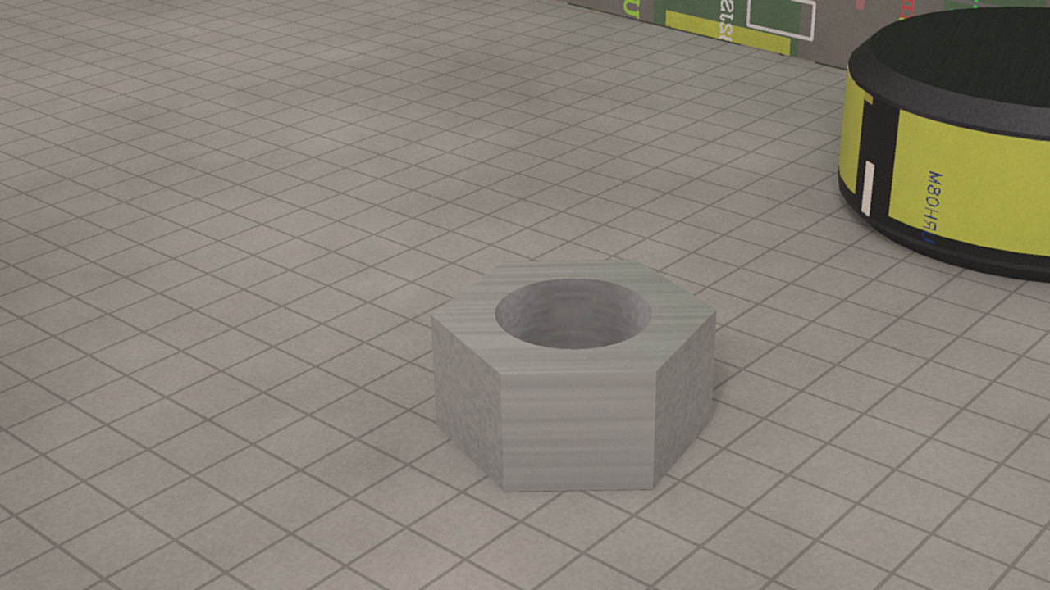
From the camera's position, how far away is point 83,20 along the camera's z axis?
0.458m

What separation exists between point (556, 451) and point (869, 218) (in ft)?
0.372

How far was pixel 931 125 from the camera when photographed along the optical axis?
0.855 ft

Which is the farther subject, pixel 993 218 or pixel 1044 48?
pixel 1044 48

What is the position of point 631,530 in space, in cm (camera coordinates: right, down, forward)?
(1.5, 3.4, 19.4)

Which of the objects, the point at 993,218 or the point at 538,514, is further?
the point at 993,218

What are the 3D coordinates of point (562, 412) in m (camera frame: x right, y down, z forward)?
(0.005, 0.017, 0.197)

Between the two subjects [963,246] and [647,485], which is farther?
[963,246]

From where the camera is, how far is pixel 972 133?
0.255 meters

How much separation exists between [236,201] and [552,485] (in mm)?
137

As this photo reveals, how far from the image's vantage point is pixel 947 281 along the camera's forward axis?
265mm

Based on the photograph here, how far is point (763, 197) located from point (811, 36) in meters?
0.108

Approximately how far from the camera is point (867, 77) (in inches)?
10.95

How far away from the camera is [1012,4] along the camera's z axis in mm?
347

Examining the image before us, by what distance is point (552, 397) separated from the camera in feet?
0.641

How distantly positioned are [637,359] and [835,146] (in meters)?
0.158

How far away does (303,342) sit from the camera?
0.811ft
